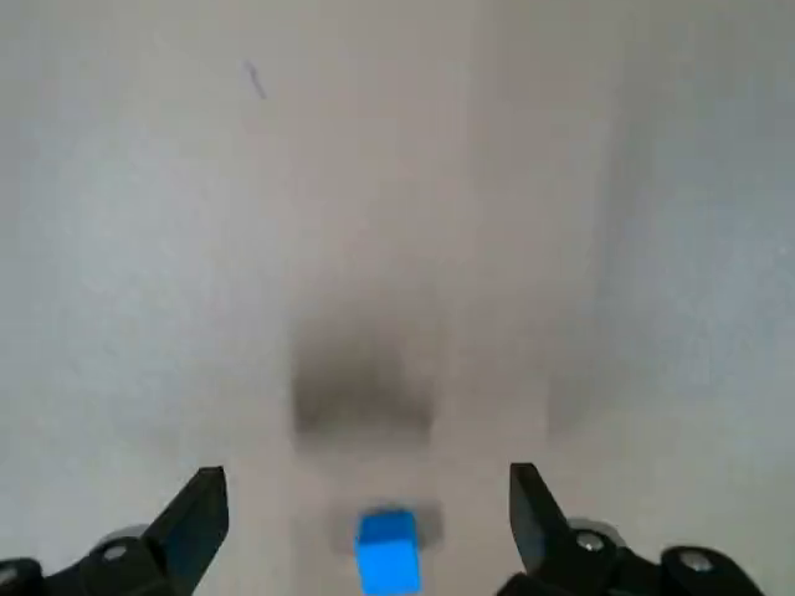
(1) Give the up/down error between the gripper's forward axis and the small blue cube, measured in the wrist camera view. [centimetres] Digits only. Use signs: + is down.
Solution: 3.9
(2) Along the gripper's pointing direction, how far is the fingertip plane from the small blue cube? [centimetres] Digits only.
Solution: 1.4
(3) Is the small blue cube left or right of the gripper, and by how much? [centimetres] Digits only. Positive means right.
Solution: 0.4
